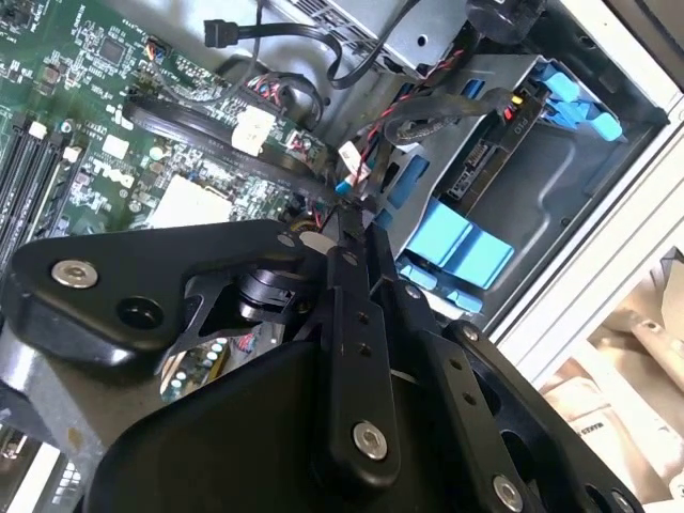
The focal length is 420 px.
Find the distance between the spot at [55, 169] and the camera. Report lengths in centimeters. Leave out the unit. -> 26.1
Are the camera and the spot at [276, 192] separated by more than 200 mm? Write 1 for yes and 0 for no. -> 1
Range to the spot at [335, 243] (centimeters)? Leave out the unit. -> 12.9
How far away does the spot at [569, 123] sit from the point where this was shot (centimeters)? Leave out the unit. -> 21.9
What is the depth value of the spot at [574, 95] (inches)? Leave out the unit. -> 7.0
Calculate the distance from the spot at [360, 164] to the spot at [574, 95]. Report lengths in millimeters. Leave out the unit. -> 116
